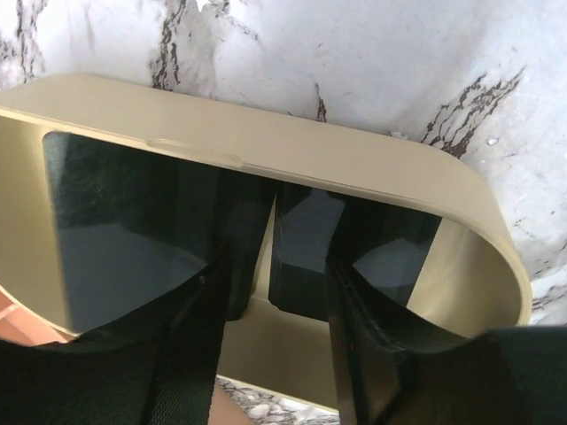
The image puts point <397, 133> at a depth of 12 cm.
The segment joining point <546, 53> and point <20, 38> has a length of 17 cm.
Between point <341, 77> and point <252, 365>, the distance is 12 cm.
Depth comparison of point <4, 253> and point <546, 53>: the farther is point <4, 253>.
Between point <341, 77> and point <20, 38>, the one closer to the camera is point <341, 77>.
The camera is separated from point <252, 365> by 16 cm.
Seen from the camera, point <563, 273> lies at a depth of 14 cm.
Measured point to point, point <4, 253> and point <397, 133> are 16 cm apart.
